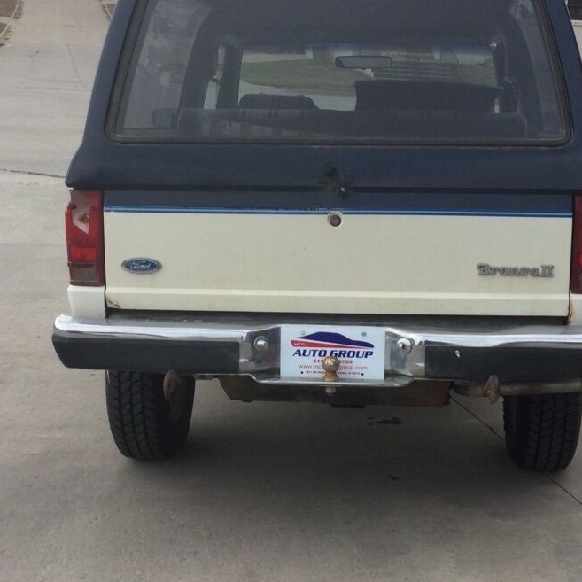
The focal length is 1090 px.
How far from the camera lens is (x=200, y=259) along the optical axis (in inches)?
152

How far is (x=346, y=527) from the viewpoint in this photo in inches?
163

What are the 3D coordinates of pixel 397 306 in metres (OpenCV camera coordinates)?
(0.38, 0.05, 3.83)

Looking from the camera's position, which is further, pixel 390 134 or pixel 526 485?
pixel 526 485

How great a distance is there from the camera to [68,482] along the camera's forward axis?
457cm

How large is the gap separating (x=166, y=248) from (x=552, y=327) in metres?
1.39

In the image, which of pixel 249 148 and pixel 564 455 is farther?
pixel 564 455

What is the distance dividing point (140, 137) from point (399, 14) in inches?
41.9

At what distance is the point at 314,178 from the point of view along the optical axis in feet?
12.3

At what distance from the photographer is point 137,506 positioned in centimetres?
432

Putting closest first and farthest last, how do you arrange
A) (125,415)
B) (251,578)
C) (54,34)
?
1. (251,578)
2. (125,415)
3. (54,34)

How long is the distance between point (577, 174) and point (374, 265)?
762 millimetres

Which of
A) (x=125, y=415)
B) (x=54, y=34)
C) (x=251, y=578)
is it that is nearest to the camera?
(x=251, y=578)

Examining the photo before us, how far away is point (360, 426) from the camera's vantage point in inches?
210

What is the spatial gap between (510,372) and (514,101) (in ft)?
3.39

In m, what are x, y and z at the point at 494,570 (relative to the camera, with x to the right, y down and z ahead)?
(0.71, 0.98, 3.78)

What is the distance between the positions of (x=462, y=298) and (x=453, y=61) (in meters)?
0.96

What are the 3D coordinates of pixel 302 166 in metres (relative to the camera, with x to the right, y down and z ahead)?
(0.04, -0.43, 3.76)

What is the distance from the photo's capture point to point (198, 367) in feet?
12.6

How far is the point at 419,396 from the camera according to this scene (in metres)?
4.09

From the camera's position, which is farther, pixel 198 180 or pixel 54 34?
pixel 54 34

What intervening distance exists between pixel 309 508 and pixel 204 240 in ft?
3.98

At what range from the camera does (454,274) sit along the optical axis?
3.79m
